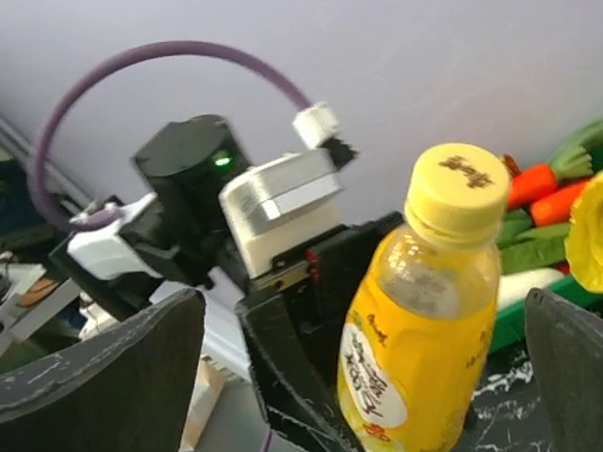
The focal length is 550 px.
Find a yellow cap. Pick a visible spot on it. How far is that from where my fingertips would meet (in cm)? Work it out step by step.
Where the fingertips would meet: at (366, 304), depth ≈ 14.9 cm
Yellow cap: at (459, 185), depth ≈ 16.3 cm
Ahead = object depth − fingertip depth = 16.3 − 14.9 = 1.4 cm
Right of the fingertips ≈ 2.7 cm
Down from the fingertips ≈ -3.3 cm
Distance = √(ahead² + right² + down²) = √(1.4² + 2.7² + (-3.3)²) = 4.5 cm
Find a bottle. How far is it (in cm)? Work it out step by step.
Location: (416, 339)
Edge pixels: (355, 294), (489, 338)
Size in the image = √((489 − 355)² + (338 − 294)²) = 141 px
Physical size ≈ 5.4 cm
Distance from the camera = focal length × physical size ÷ size in the image = 550 × 5.4 ÷ 141 = 21.1 cm
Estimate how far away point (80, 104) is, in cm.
74.6
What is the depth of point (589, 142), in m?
0.738
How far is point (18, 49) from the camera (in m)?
0.705
